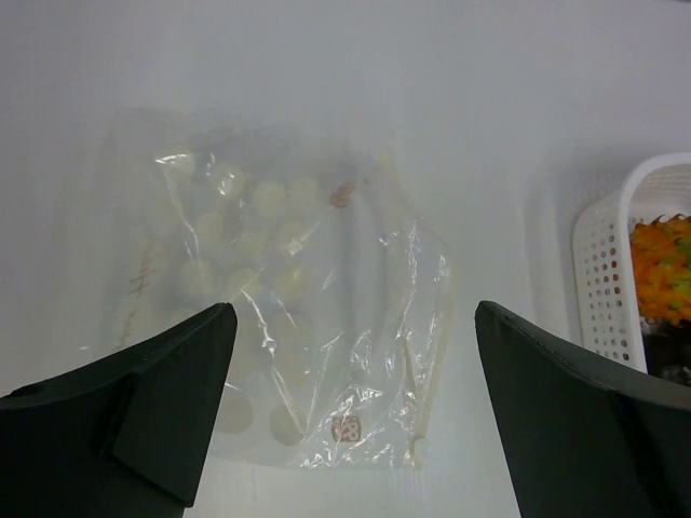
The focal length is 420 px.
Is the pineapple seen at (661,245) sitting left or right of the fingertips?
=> right
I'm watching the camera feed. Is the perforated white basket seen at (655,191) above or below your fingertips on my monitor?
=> above
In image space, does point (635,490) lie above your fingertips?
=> no
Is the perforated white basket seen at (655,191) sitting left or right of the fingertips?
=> right
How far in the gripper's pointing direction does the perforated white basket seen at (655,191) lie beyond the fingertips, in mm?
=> approximately 263 millimetres
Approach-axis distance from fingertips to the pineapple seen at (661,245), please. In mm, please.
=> approximately 174 millimetres
